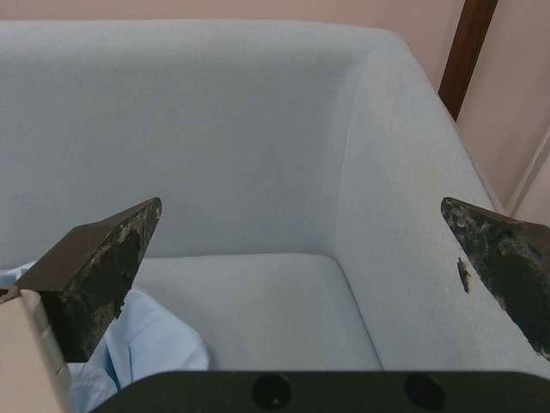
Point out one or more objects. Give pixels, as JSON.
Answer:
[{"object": "shirt", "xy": [147, 345]}]

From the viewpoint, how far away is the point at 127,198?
0.478m

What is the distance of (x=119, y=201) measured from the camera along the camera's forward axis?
0.481 m
